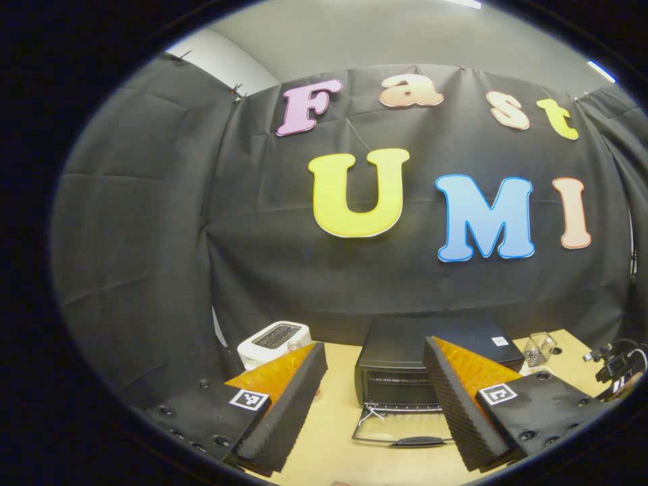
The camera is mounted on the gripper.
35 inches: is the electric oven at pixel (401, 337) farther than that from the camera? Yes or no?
no

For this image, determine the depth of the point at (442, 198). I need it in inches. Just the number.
23.5

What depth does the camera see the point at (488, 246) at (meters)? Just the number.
0.541

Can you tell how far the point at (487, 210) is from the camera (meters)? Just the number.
0.533

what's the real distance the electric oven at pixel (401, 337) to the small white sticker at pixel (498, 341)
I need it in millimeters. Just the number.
230

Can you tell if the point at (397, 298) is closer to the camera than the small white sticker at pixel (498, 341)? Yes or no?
no

